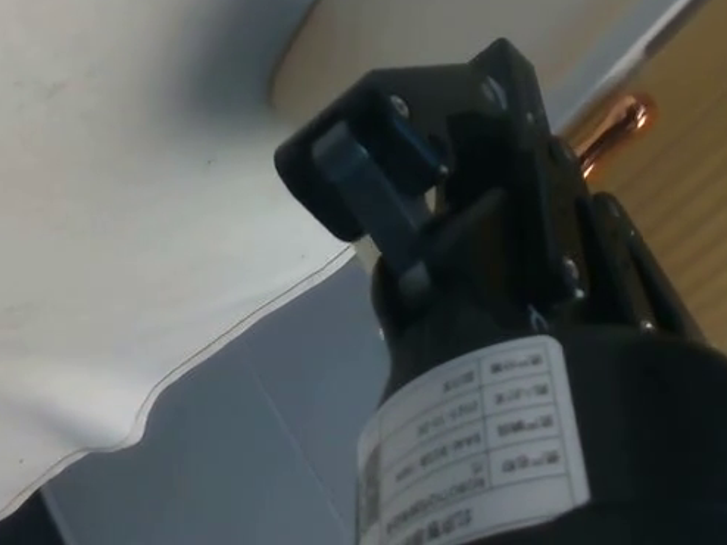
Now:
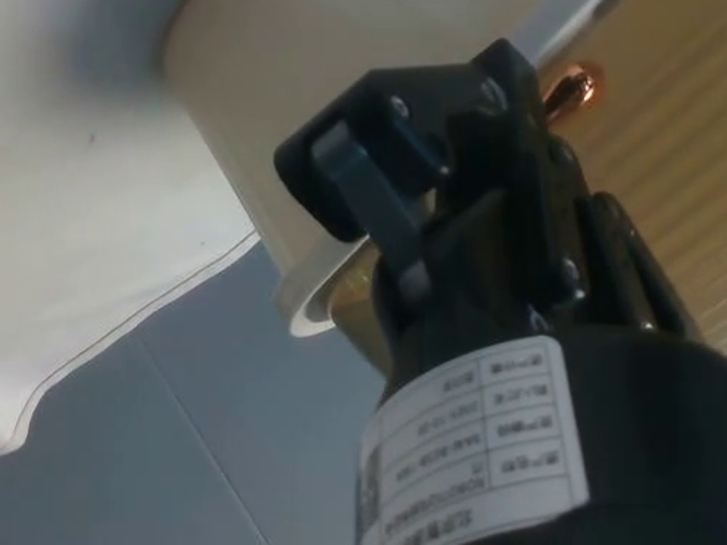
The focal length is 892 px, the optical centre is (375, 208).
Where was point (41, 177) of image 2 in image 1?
[166, 195]
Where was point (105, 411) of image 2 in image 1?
[211, 417]
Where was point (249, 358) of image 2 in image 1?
[346, 370]
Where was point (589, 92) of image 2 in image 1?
[642, 119]
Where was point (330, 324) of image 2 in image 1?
hidden
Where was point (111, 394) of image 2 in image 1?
[216, 400]
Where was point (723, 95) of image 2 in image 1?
out of view
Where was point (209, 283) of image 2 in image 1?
[308, 297]
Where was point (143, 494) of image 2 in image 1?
[245, 497]
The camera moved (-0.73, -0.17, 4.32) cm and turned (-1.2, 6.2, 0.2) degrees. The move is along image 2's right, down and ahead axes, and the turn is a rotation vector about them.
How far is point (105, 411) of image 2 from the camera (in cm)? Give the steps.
In image 1: (211, 417)
Lens distortion: small
With the camera's turn undone = (211, 417) rotated by (1.2, -6.2, -0.2) degrees = (111, 403)
Shift in y = 403 - 411 = -8 px, too small to triangulate
Depth: about 142.1 cm
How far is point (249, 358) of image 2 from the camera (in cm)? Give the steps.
In image 1: (346, 370)
Lens distortion: small
With the camera's turn undone = (346, 370) rotated by (1.2, -6.2, -0.2) degrees = (249, 352)
Shift in y = 352 - 358 = -6 px, too small to triangulate
Depth: about 140.8 cm
